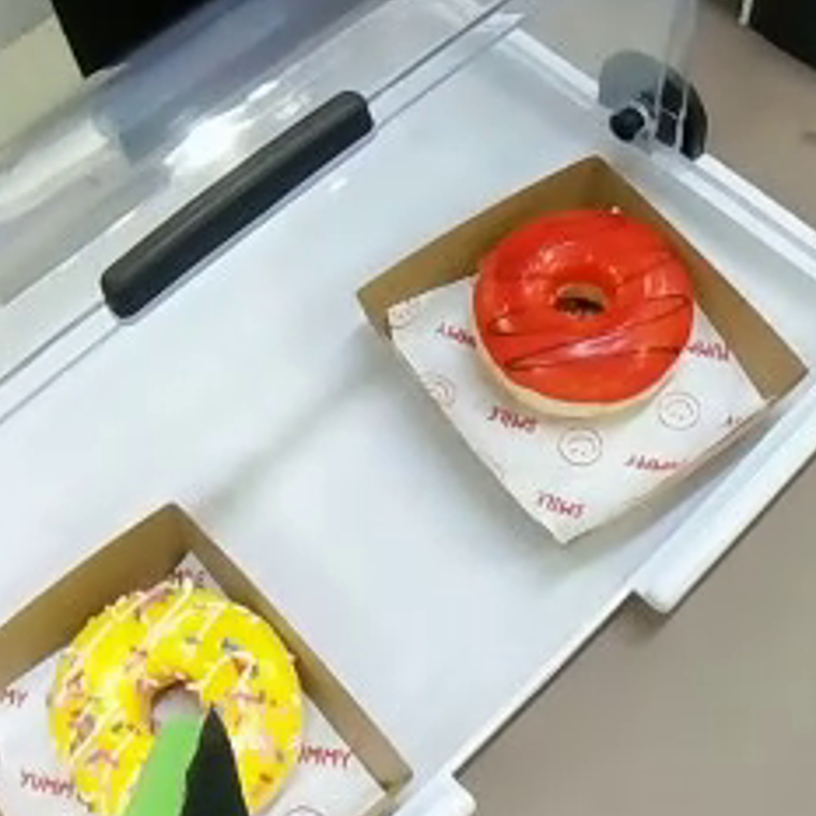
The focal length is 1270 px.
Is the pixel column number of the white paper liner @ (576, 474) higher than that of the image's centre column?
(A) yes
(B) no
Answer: A
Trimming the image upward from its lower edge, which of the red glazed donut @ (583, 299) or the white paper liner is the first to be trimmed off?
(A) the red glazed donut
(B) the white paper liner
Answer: B
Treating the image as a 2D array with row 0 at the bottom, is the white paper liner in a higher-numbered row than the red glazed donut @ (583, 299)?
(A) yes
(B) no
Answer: B
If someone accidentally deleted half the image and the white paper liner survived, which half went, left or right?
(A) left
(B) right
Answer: A
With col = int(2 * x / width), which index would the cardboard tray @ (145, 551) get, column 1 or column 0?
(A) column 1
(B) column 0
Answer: B
